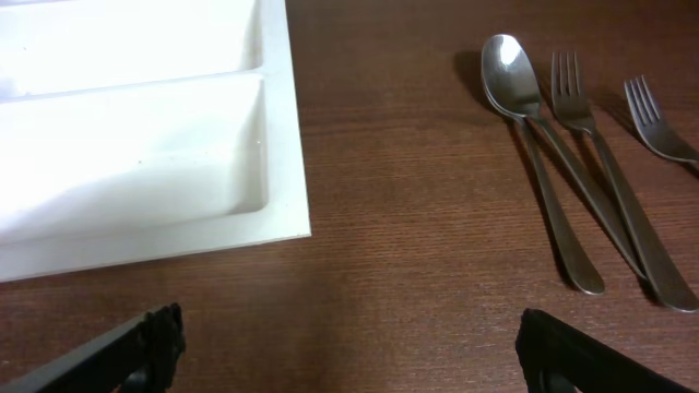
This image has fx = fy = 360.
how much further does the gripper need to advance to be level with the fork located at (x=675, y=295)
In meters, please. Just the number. 0.078
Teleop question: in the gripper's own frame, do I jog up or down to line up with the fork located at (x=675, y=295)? down
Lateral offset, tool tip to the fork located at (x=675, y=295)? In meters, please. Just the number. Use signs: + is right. 0.175
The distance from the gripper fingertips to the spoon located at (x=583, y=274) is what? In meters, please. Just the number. 0.165
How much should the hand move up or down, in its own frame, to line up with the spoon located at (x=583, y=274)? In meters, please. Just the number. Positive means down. 0.049
